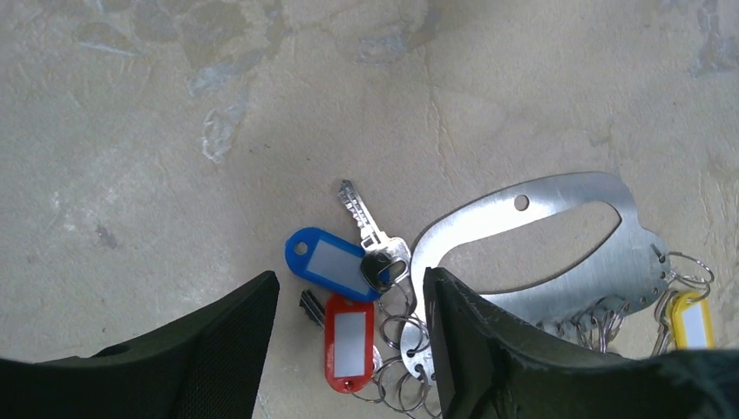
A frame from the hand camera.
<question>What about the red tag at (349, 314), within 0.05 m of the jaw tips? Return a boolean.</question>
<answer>True</answer>
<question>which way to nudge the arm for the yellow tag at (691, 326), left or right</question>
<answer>right</answer>
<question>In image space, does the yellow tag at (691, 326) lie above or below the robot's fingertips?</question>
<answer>Below</answer>
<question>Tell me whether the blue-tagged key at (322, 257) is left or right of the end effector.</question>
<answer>left</answer>
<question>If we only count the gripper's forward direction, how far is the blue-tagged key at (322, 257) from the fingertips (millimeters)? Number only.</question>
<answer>14</answer>
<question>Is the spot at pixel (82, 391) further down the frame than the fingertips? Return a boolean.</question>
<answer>True</answer>
